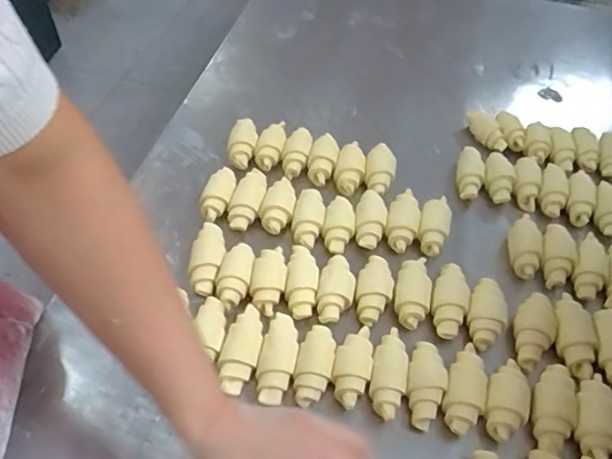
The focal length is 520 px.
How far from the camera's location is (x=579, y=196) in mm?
609

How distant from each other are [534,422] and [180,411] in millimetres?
314

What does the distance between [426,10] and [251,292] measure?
0.626 m

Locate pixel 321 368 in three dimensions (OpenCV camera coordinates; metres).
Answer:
(0.014, 0.127, 0.476)

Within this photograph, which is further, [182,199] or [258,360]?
[182,199]

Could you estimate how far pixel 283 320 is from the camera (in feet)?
1.666

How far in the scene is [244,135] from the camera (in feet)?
2.171

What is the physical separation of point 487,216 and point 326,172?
0.653 ft

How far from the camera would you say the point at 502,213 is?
62.4 cm

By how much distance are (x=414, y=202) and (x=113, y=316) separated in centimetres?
36.7

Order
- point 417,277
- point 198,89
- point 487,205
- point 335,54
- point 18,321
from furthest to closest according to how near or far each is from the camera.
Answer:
1. point 335,54
2. point 198,89
3. point 487,205
4. point 417,277
5. point 18,321

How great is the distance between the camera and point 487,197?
0.629 meters

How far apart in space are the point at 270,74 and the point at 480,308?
0.453 metres

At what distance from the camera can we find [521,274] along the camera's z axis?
1.839ft

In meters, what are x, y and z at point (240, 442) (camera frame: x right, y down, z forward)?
(-0.042, 0.138, 0.337)

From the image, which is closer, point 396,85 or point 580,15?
point 396,85

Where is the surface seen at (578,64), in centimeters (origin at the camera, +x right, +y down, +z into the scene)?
(46.1, -27.8, 88.1)

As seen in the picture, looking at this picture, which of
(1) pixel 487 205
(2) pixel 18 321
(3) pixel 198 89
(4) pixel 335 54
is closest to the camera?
(2) pixel 18 321

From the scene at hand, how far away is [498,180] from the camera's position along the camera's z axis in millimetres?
624

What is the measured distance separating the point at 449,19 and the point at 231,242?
0.535 meters

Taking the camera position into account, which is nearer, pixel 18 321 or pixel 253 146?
pixel 18 321

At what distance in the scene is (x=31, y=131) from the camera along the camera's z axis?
0.955 feet

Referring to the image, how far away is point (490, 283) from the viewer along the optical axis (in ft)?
1.757
